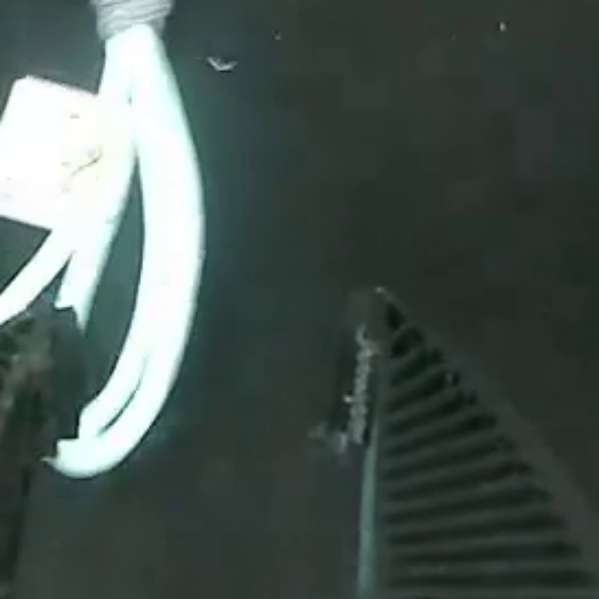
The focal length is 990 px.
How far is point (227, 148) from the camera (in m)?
0.22
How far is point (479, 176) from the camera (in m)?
0.23
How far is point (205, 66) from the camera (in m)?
0.22
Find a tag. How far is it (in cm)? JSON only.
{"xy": [47, 165], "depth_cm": 21.6}
